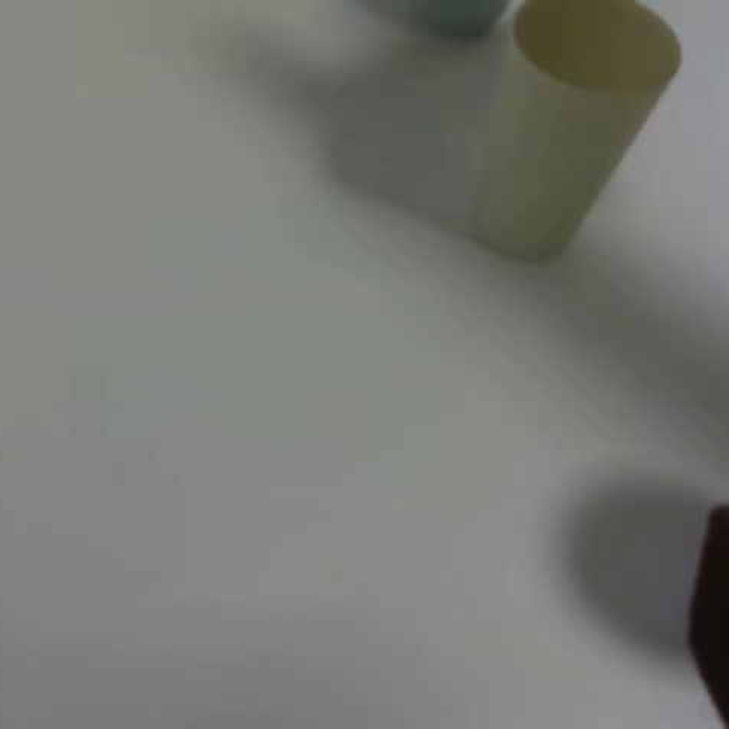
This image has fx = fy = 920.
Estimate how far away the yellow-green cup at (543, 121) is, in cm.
33.5
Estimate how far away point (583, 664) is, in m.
0.287
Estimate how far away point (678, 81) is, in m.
0.496
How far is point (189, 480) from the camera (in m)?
0.324
